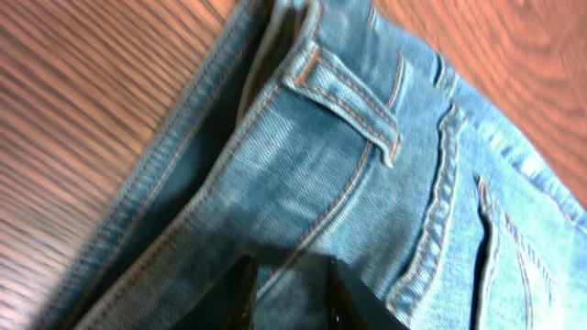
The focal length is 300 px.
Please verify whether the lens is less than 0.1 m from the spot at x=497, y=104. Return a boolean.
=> False
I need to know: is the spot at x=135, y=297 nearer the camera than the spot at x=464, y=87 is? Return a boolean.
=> True
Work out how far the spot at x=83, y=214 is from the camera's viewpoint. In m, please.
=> 0.098
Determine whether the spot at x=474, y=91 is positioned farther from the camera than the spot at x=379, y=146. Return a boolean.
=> True
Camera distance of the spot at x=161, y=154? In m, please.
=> 0.105
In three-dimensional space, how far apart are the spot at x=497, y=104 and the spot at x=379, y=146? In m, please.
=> 0.116
